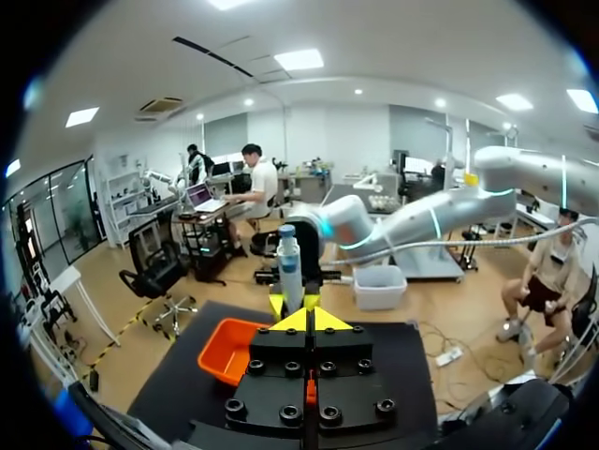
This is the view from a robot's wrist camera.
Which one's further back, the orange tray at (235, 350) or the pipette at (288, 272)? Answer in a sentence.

The orange tray, it's more distant.

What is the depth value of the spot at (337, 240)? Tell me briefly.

About 46.3 cm.

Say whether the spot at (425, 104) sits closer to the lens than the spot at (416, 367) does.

No

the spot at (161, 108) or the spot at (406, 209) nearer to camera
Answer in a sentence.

Pretty sure it's the spot at (406, 209).

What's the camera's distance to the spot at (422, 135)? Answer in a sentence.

The spot at (422, 135) sits about 402.2 cm away.

